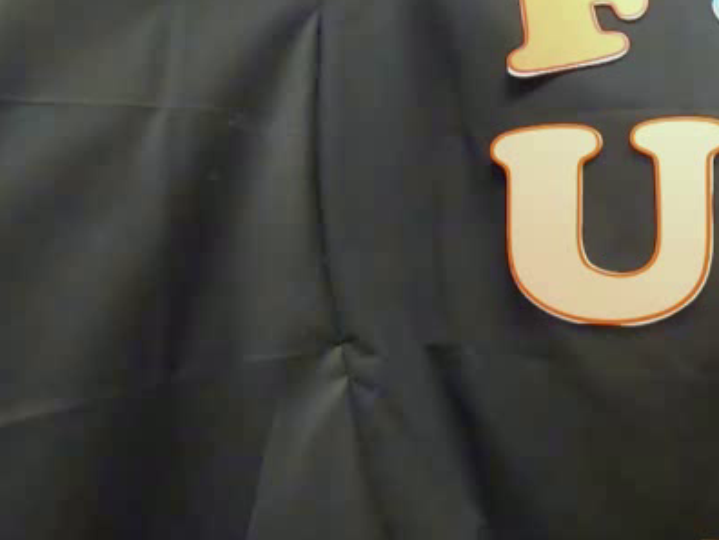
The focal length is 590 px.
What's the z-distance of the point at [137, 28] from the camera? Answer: About 27.3 in
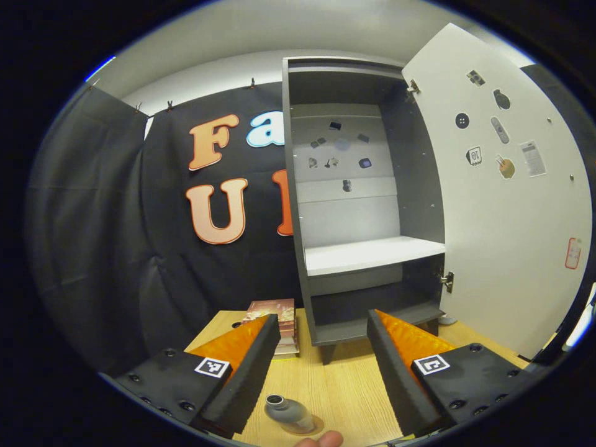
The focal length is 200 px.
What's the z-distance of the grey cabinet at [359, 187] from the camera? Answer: About 25.2 in
